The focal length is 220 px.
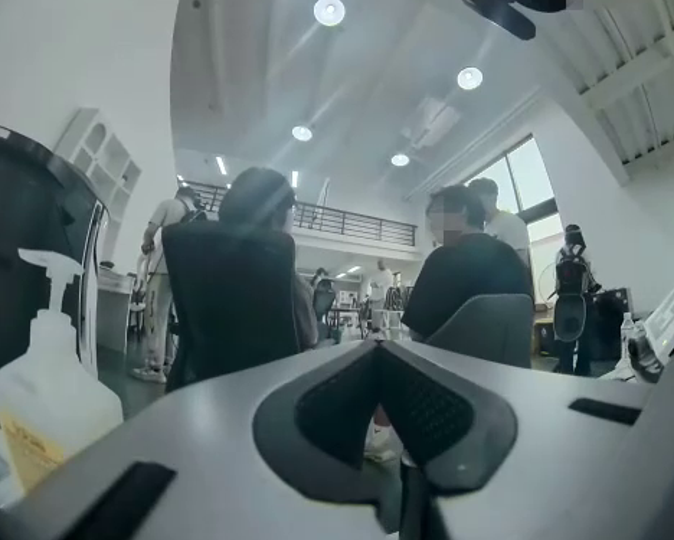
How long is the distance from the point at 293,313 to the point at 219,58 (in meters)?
6.20

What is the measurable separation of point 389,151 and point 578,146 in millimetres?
4604

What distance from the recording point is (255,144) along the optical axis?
5537 millimetres

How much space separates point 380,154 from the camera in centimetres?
557.2

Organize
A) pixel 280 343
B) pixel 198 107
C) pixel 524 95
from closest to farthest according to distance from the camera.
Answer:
pixel 280 343, pixel 524 95, pixel 198 107

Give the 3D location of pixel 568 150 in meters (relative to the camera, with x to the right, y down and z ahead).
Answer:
(3.910, -1.955, 2.040)

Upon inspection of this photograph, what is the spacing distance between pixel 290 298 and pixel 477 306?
20.04 inches

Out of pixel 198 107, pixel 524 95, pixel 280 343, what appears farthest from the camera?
pixel 198 107

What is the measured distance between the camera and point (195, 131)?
16.721ft

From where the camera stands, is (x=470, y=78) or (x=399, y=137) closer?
(x=470, y=78)

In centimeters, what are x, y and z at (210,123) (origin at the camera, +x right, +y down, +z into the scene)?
(-367.7, -382.3, 493.9)

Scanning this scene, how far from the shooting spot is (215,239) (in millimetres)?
541

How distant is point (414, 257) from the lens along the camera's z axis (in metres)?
6.56

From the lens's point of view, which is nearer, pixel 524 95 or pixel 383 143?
pixel 524 95

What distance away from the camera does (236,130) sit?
16.965 ft

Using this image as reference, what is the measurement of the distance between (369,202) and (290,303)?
6.43 m

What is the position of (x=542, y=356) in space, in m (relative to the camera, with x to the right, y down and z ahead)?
(2.835, 1.405, 2.229)

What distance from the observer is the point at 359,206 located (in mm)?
6469

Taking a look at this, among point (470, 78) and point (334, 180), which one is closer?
point (470, 78)

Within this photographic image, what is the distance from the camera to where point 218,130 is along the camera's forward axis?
16.815ft

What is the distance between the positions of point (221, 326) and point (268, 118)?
6118 millimetres

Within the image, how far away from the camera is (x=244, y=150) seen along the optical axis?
222.66 inches

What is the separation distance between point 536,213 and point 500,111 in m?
2.52
